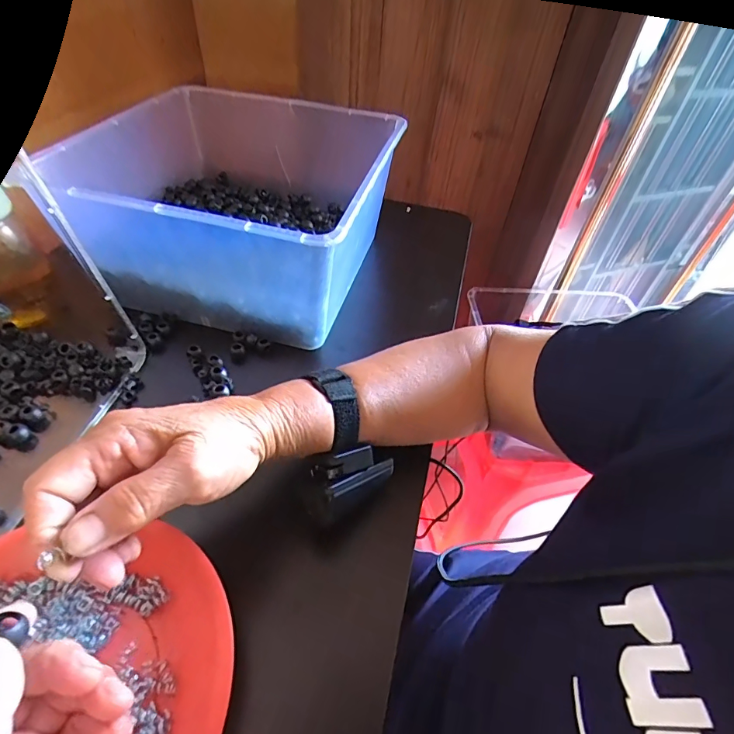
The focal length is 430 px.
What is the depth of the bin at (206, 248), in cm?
48.2
